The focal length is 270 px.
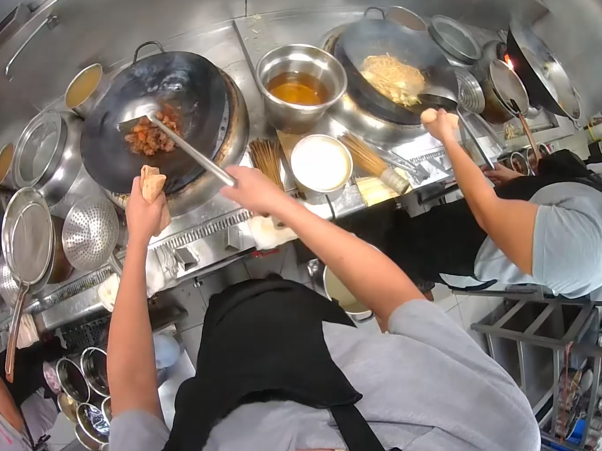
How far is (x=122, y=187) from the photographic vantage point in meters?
0.616

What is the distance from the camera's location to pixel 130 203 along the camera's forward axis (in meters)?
0.463

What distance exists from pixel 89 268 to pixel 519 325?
2529 millimetres

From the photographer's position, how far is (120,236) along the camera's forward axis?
686 mm

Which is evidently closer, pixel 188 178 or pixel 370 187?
pixel 188 178

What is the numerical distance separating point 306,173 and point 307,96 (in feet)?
0.872

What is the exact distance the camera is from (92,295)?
2.185ft

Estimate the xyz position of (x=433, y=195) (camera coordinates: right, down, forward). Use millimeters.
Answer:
(859, -207, 1616)

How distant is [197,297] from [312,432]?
1.446m

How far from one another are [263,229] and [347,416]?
60.9 centimetres

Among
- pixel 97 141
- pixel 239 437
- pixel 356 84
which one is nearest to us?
pixel 239 437

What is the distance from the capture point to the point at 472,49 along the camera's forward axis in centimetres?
95.9

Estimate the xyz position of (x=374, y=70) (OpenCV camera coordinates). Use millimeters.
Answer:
(241, -538, 801)

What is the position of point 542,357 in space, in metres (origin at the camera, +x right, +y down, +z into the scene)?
(1.833, 0.983, 1.254)

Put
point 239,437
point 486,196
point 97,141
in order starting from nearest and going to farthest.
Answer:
1. point 239,437
2. point 486,196
3. point 97,141

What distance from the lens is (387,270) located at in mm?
408

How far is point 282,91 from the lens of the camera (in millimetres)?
785

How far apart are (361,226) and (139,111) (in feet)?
4.398

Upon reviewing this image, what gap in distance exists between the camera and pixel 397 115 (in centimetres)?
81.3

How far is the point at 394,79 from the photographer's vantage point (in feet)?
2.594

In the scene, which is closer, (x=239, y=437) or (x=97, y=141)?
(x=239, y=437)

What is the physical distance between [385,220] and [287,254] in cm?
67.5
